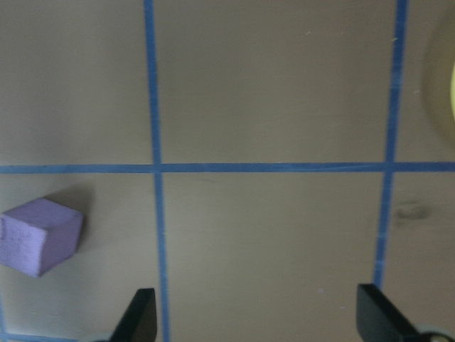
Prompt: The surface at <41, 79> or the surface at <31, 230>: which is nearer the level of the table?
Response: The surface at <41, 79>

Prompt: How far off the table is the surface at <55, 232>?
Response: 4.5 centimetres

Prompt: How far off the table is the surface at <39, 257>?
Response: 6.2 centimetres

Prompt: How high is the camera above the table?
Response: 34.4 centimetres

